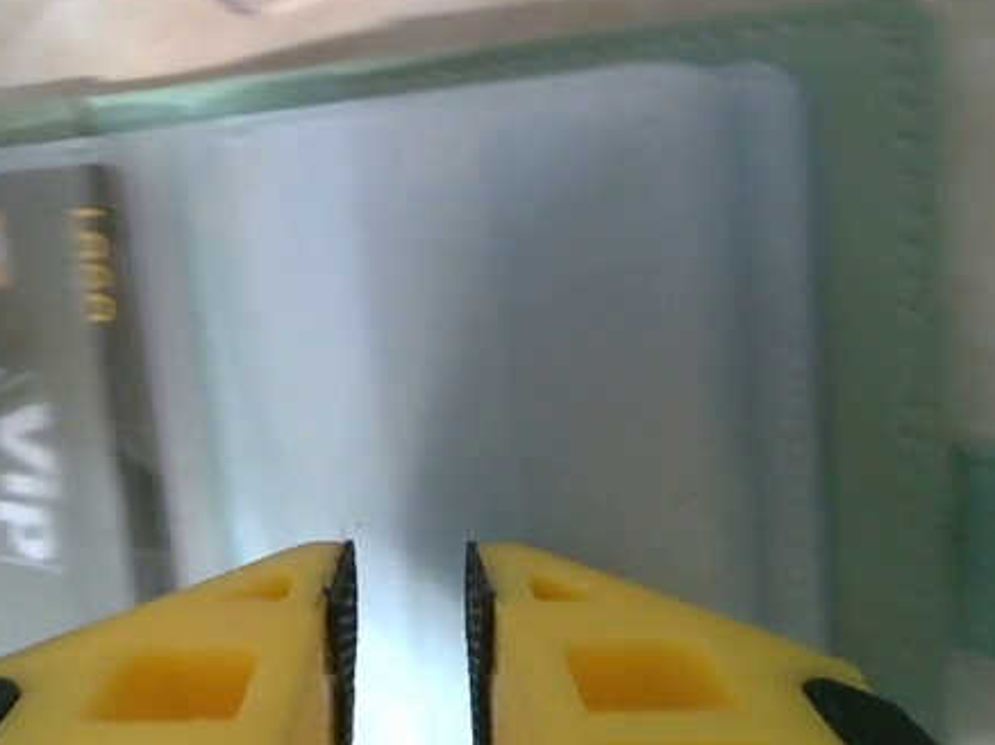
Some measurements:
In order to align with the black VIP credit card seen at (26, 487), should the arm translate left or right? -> I'm going with left.
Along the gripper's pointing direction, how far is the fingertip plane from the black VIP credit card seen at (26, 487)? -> 35 millimetres ahead.
